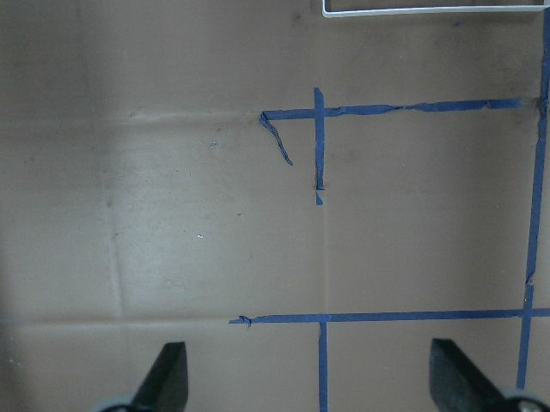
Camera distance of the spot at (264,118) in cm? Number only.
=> 43.8
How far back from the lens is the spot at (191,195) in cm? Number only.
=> 45.8
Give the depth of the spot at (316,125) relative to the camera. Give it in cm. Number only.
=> 43.8
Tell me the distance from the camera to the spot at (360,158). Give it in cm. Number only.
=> 44.3
